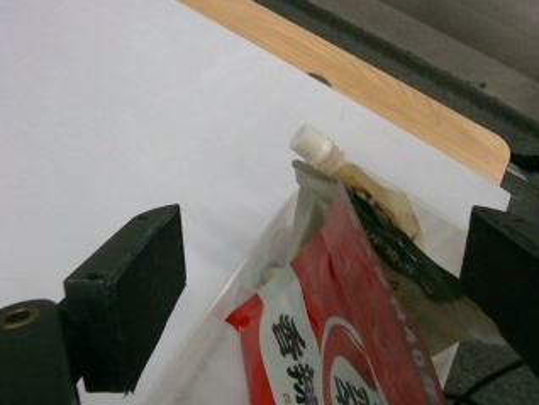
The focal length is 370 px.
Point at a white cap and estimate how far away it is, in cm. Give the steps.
Position in the image: (311, 144)
Endpoints: (297, 134), (340, 167)
Apparent span = sqrt((340 - 297)^2 + (167 - 134)^2) = 54 px
Actual span ≈ 2.9 cm
Depth = focal length * actual span / apparent span = 370 * 2.9 / 54 = 19.9 cm
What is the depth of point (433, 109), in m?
0.46
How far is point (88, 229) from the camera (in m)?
0.32
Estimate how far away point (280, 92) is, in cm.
41.4
